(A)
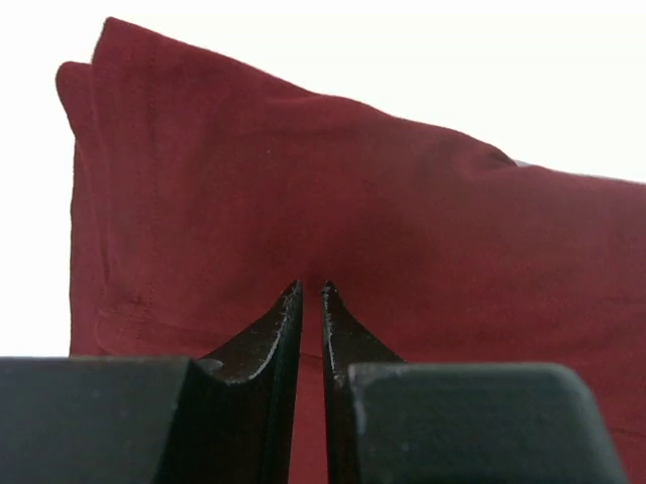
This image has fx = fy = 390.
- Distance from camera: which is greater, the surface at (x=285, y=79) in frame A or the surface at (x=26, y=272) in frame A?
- The surface at (x=26, y=272) in frame A.
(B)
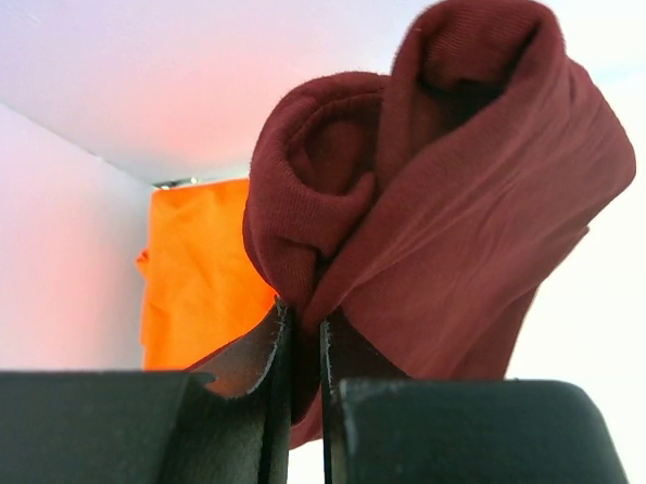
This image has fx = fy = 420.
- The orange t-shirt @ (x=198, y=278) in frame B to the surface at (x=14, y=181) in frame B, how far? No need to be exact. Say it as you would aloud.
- Seven inches.
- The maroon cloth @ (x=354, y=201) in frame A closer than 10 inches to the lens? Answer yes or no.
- Yes.
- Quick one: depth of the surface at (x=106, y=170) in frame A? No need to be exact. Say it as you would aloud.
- Seven inches.
